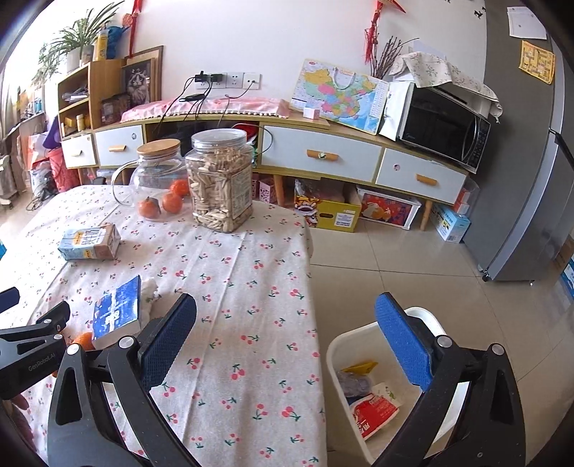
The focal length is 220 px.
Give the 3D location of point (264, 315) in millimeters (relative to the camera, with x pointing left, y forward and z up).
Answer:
(27, 250, -96)

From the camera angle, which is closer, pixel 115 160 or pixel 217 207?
pixel 217 207

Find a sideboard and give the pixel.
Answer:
(323,151)

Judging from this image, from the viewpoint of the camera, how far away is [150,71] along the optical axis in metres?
0.79

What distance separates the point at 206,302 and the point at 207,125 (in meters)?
0.88

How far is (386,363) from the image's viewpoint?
16.21 inches

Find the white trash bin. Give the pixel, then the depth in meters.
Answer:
(344, 344), 0.291 meters

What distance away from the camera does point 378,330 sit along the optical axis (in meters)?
0.31

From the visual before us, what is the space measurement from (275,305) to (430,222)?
123.6cm

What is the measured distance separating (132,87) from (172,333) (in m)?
1.45

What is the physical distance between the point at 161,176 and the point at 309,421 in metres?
0.41

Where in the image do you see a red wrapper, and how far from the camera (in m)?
[373,412], 0.316 m

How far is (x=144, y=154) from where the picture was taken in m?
0.30

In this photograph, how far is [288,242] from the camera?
14.28 inches

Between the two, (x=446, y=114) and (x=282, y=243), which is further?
(x=446, y=114)

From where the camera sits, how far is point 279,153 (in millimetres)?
839

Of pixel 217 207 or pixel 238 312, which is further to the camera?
pixel 217 207

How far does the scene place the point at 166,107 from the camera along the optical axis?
765mm

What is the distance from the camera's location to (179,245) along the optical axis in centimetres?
32.0

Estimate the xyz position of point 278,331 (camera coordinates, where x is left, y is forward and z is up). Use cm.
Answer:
(1.0, 23.7, -11.1)
